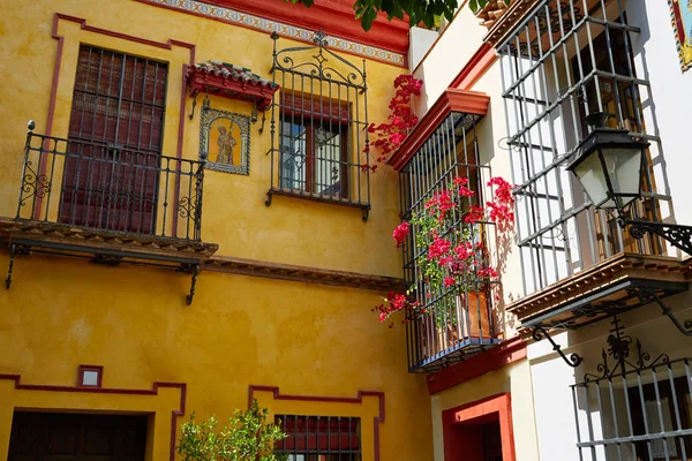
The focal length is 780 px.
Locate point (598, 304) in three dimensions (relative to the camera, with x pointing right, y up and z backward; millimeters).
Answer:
(1832, -541, -5707)

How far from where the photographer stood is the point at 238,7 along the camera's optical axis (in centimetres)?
981

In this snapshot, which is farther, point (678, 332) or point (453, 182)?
point (453, 182)

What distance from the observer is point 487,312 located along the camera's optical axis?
7.80 metres

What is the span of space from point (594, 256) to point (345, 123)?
16.2ft

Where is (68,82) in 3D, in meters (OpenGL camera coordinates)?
(-3.03, 1.62, -8.59)

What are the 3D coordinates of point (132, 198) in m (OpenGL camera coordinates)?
(-2.31, 0.34, -8.49)

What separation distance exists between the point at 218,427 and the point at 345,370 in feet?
5.18

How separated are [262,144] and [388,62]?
2.33m

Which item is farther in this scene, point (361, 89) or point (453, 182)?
point (361, 89)

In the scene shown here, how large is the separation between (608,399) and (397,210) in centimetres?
423

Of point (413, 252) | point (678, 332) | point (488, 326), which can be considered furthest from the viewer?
point (413, 252)

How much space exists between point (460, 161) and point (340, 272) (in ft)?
6.14

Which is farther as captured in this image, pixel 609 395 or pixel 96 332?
pixel 96 332

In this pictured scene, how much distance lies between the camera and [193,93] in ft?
29.8

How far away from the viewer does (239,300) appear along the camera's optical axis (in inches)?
337

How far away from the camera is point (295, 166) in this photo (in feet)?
31.5

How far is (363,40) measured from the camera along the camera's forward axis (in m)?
10.5

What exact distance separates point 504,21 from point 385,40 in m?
3.41

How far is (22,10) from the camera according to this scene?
862 cm

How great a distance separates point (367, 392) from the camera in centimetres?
879

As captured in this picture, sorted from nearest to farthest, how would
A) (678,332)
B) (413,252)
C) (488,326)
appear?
(678,332)
(488,326)
(413,252)

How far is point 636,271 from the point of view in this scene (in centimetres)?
511
